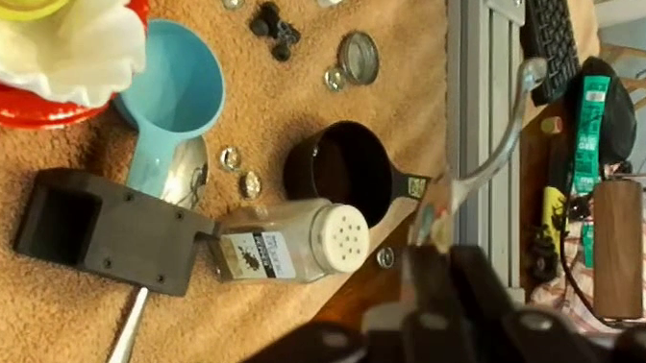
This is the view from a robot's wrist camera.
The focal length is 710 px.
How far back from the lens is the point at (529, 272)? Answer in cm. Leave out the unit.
82.3

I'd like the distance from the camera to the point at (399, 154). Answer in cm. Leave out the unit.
63.0

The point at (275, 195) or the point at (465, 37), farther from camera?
point at (465, 37)

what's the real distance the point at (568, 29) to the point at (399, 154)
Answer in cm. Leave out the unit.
40.4

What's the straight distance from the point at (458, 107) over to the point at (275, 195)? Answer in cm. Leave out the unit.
26.0

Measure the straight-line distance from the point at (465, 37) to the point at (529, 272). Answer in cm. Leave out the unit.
29.4

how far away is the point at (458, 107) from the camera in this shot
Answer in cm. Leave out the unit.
69.2

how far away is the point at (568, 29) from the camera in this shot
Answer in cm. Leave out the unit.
90.7

